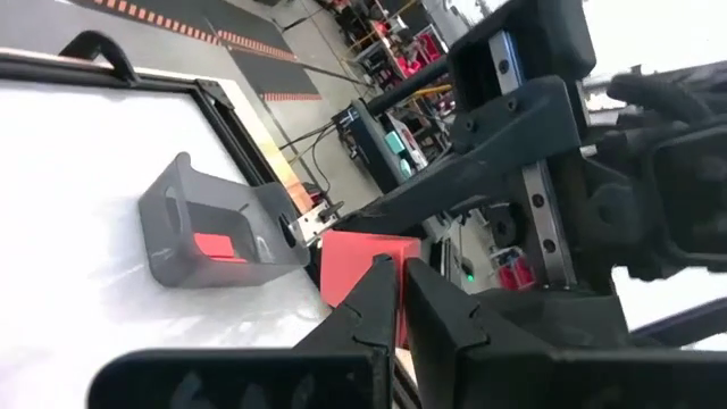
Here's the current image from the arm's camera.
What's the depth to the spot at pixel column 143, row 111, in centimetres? 50.4 centimetres
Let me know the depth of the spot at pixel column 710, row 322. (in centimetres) 49.7 centimetres
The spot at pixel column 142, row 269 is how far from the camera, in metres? 0.385 metres
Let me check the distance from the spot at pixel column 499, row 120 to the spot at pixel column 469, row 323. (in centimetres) 10.7 centimetres
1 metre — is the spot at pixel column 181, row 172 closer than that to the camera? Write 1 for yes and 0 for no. 1
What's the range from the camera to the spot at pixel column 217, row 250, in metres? 0.454 metres
